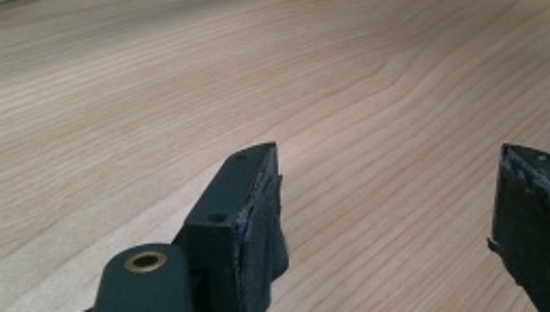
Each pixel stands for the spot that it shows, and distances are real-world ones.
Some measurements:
Operator: What is the distance between the spot at pixel (x=176, y=97) and the spot at pixel (x=50, y=236), measured point to point?
Robot: 7.1 cm
Operator: How far does the spot at pixel (x=165, y=184) sit from the spot at pixel (x=392, y=137)?
Robot: 9.9 cm
Operator: Find the real distance, not the image one, between the spot at pixel (x=315, y=214) and the spot at pixel (x=456, y=270).
Robot: 6.0 cm
Operator: How far does the spot at pixel (x=315, y=214) lie from the point of view of this shot?
Robot: 17.8 cm
